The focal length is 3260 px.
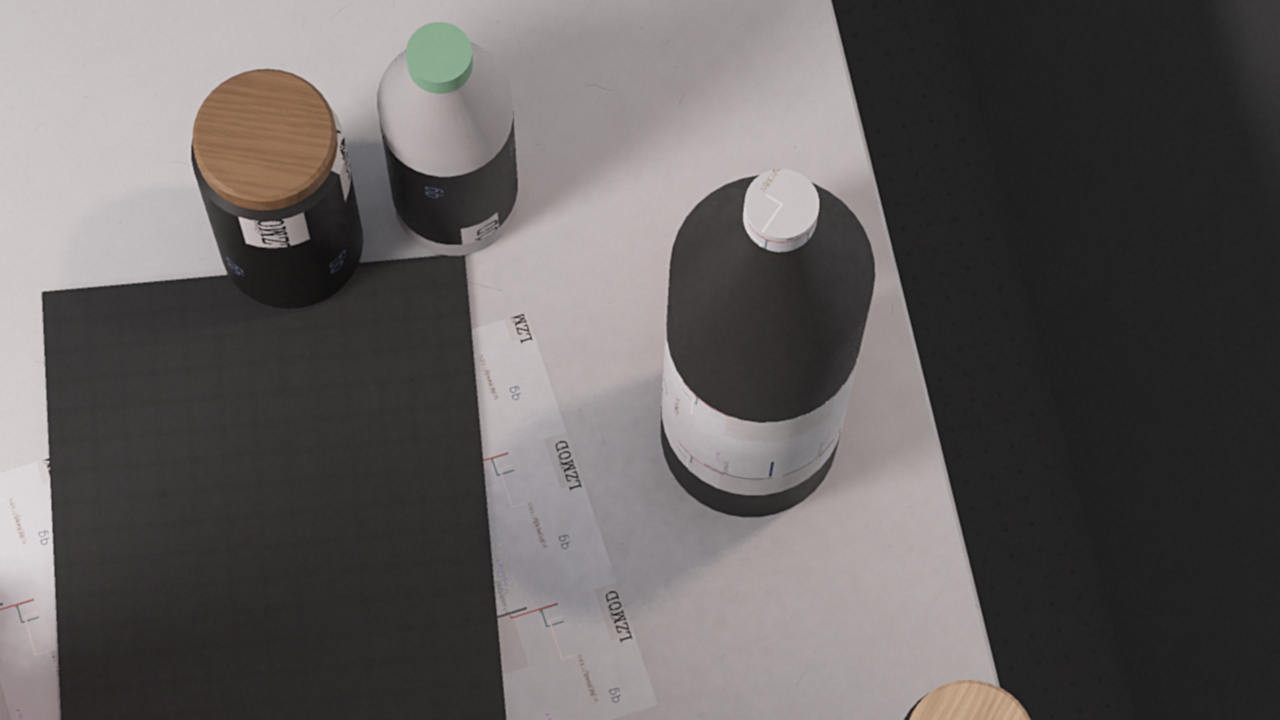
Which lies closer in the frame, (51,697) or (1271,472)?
(51,697)

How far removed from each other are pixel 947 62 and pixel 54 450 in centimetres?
124.2

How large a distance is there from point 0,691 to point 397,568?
0.199 metres

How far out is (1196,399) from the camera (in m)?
2.126

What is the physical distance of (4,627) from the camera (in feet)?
5.166

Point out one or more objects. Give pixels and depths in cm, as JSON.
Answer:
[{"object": "jar", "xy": [277, 188], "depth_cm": 148.8}]

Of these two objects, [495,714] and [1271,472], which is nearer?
[495,714]

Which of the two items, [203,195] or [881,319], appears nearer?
[203,195]

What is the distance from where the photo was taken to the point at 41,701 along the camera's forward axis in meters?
1.563

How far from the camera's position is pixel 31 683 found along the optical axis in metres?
1.566

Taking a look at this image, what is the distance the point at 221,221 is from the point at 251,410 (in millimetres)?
121

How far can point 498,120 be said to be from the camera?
151.8cm

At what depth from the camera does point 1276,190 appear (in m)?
1.847

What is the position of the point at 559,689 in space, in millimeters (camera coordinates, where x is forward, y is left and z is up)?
(1568, 39, -159)

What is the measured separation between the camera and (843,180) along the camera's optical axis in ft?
5.425

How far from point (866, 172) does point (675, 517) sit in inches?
8.14

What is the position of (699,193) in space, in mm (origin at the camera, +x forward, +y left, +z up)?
(1650, -30, 84)

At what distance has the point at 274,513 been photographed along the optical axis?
62.66 inches
